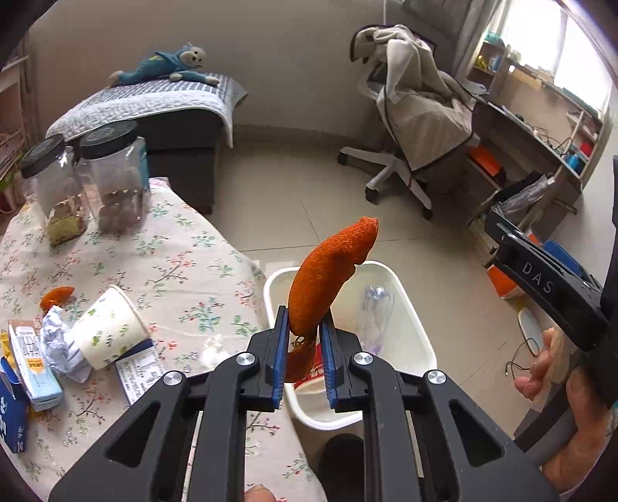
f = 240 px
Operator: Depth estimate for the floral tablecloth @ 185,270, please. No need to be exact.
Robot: ~292 mm.
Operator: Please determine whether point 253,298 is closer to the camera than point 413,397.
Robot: Nope.
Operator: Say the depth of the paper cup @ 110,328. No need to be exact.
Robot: ~168 mm.
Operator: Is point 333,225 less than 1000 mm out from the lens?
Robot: Yep.
